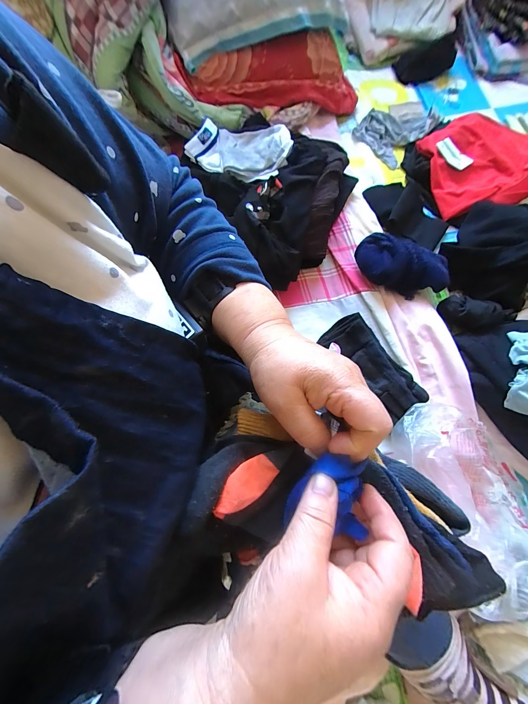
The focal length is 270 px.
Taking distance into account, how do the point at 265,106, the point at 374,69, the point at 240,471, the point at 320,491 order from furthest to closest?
the point at 374,69, the point at 265,106, the point at 240,471, the point at 320,491

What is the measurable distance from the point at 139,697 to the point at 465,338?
0.61 meters

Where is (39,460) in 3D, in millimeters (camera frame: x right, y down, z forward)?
(-114, 55, 137)

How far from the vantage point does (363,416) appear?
0.18 metres

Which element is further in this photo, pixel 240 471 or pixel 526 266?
pixel 526 266

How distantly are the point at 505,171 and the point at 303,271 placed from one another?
1.766 feet

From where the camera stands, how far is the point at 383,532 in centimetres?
17.6

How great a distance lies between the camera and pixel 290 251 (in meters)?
0.50

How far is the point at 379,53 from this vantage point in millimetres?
760

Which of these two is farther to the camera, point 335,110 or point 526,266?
point 335,110

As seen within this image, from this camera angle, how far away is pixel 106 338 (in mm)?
168

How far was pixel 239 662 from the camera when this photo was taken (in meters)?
0.13

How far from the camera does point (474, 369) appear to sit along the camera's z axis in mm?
480

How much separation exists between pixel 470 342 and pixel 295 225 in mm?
393

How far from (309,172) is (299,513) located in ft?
1.89

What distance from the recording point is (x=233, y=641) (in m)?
0.14

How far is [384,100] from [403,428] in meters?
0.83

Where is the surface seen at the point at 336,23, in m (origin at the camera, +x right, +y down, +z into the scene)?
(0.171, -0.775, 0.637)

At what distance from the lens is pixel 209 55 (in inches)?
20.37

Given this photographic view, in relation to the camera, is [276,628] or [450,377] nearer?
[276,628]

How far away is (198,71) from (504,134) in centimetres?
72.2

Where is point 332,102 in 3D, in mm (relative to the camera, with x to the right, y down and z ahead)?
(170, -617, 668)

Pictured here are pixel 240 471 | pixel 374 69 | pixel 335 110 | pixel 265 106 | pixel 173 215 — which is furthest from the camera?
pixel 374 69
